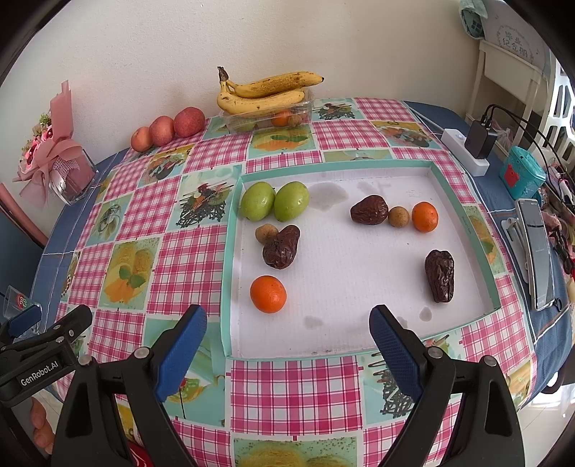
(1) What's the camera's distance to pixel (365,269) in cm? Round it.
Solution: 22
(2) Give the 3D distance separating pixel (295,128) and pixel (255,349). [cm] Round it.
Solution: 38
(3) Find the depth of pixel (295,128). [cm] Round it.
Solution: 38
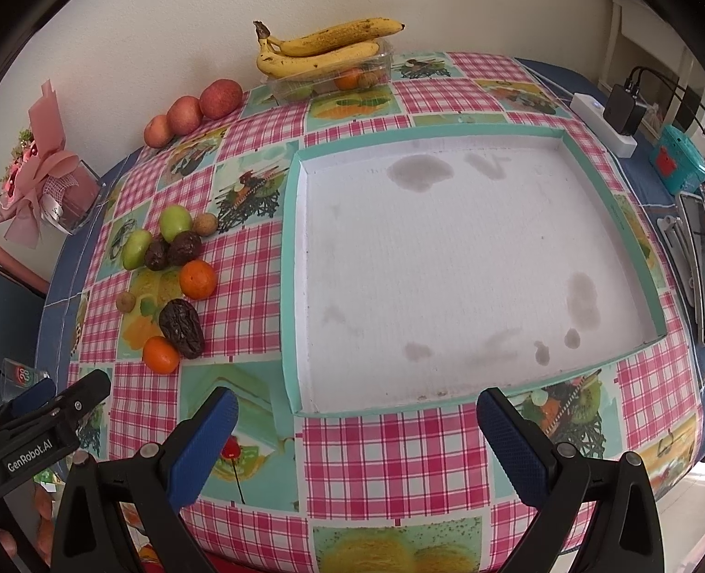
(4) What's the camera's distance to pixel (515,245) in cm? Round it.
Solution: 19
(5) Give the 3D distance separating pixel (544,227) and pixel (387,544). [cm] Round it.
Solution: 27
(6) Find the depth of pixel (387,544). [cm] Round it.
Solution: 12
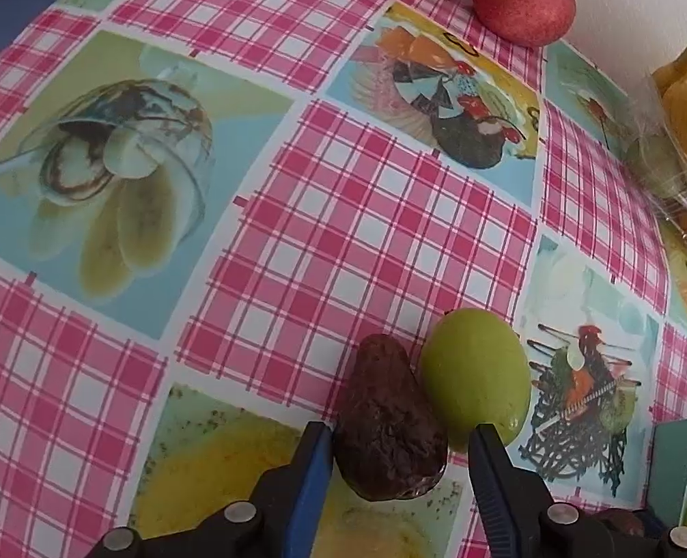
(7) What's the camera's distance to pixel (585,5) in cm? Round it.
Solution: 27
(8) Give the 3D distance separating pixel (321,20) and pixel (349,151). [cm] Round it.
Solution: 8
(9) Find the depth of pixel (377,403). [cm] Round it.
Solution: 11
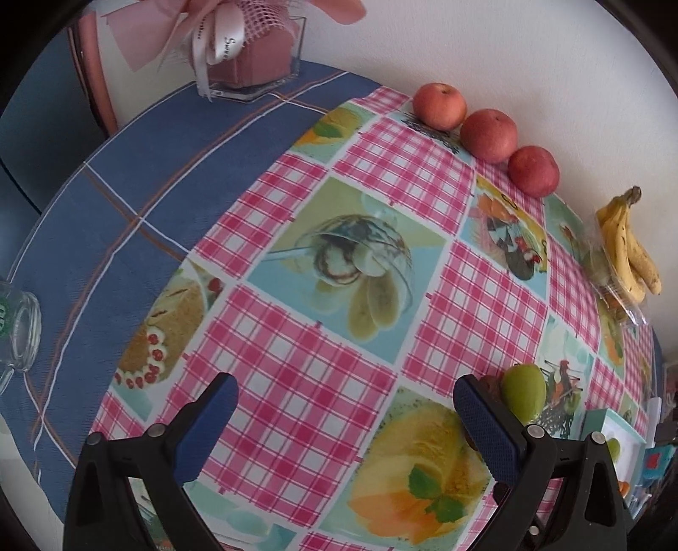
(10) What's the camera's distance to pixel (415,201) in cm? Round it.
Solution: 20
(11) Give the 3D distance separating pixel (350,457) and pixel (386,505). [cm] Round it.
Solution: 5
(12) Find the depth of pixel (386,505). [cm] Round it.
Solution: 13
